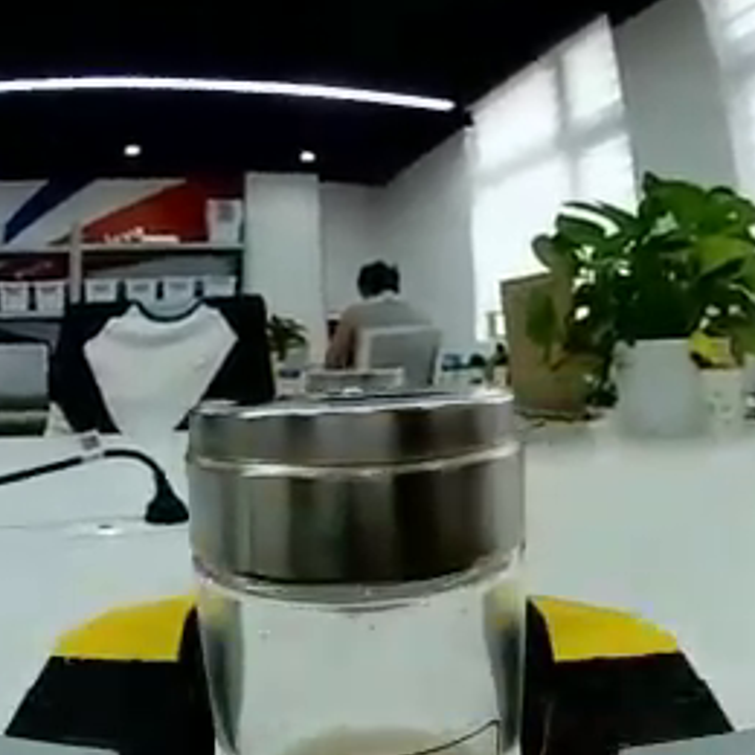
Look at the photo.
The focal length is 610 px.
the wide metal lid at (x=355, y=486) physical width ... 2.5cm
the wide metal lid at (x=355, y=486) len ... 5.0cm
